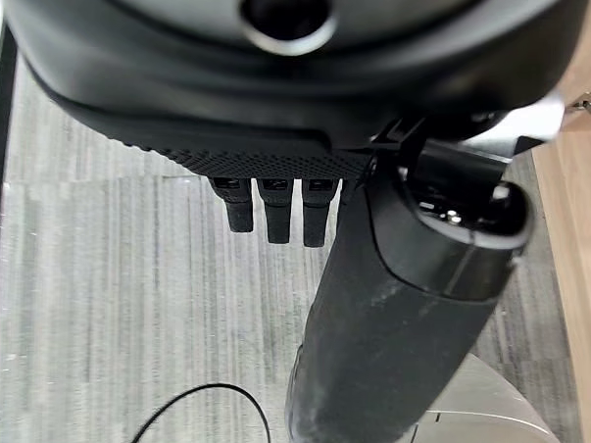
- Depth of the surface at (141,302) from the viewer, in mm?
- Approximately 617 millimeters
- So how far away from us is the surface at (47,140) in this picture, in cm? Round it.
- Approximately 71 centimeters
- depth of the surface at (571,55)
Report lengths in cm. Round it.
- Approximately 5 centimeters
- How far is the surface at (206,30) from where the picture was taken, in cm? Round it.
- Approximately 5 centimeters
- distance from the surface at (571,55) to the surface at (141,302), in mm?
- Approximately 701 millimeters
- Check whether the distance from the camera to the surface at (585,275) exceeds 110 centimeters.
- No
